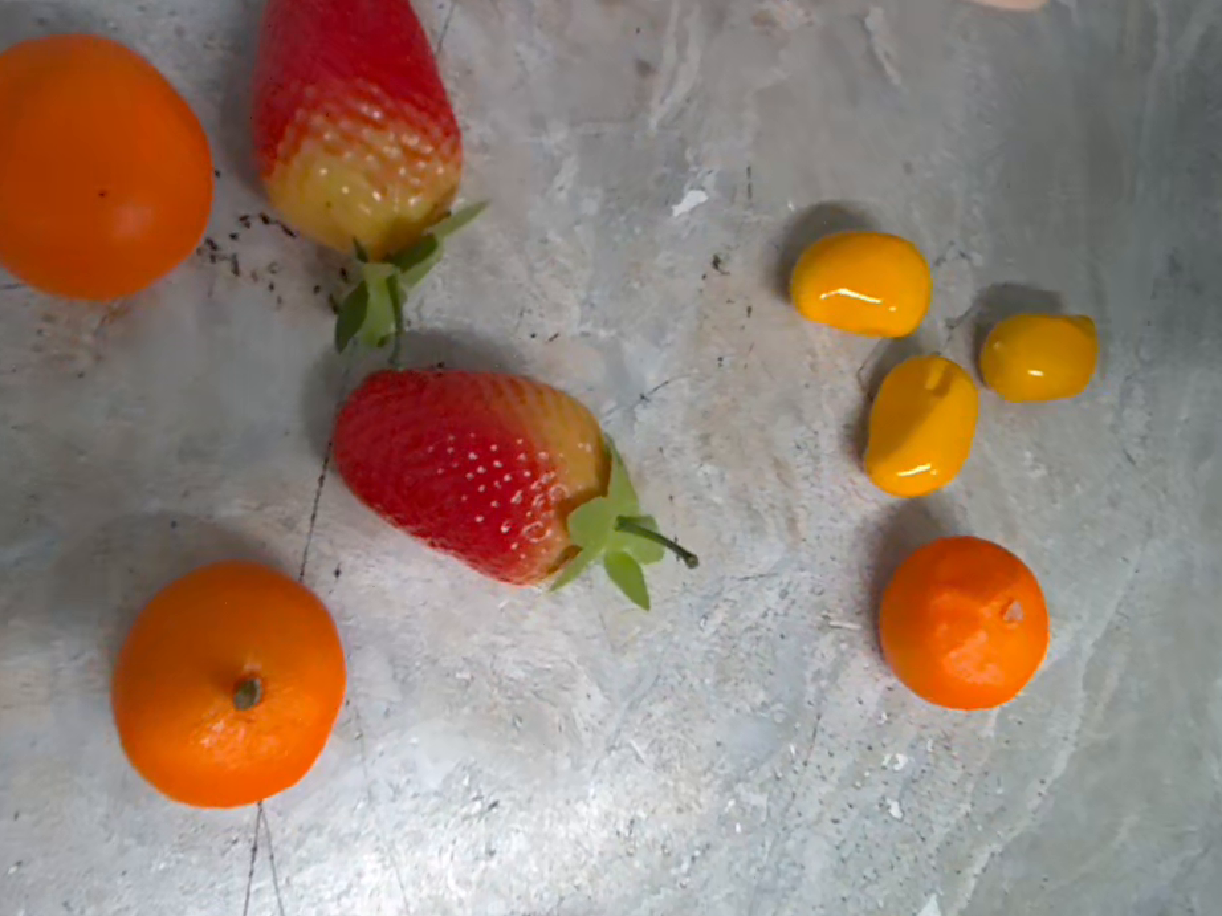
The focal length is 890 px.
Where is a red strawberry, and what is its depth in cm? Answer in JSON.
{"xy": [475, 456], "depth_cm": 17.7}
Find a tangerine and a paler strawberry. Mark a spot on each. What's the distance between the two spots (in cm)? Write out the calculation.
Tangerine: at (228, 693), depth ~ 15.7 cm
Paler strawberry: at (351, 108), depth ~ 16.4 cm
Offset in the image plane ~ 10.1 cm
Depth offset = 16.4 - 15.7 = 0.7 cm
Total distance = sqrt(offset in the image plane**2 + depth offset**2) = sqrt(10.1**2 + 0.7**2) = 10.1 cm
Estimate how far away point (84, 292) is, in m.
0.157
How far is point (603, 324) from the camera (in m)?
0.218
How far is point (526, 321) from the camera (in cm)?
21.1
